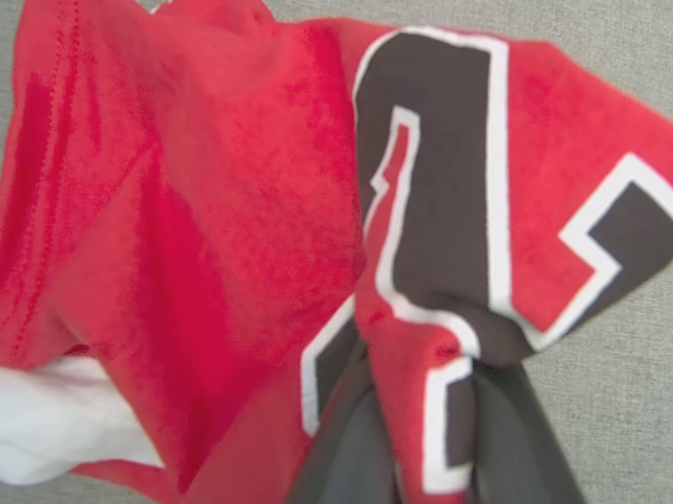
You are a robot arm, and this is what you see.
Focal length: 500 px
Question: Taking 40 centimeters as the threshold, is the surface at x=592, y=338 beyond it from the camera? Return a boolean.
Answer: false

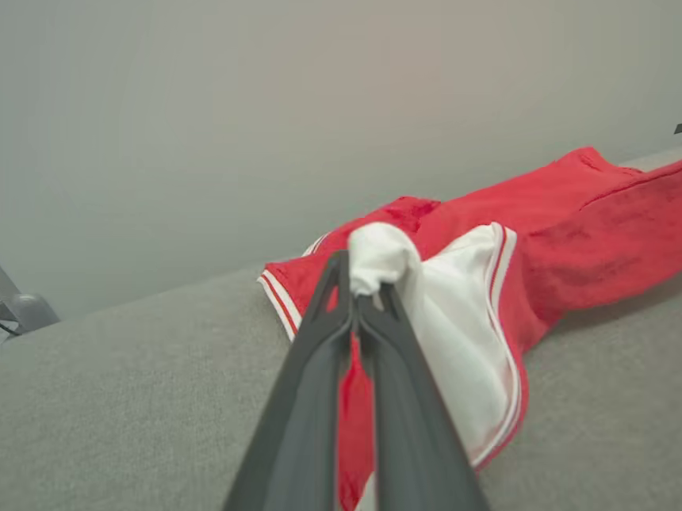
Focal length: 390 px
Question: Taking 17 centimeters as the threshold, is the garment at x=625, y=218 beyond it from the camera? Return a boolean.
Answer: true

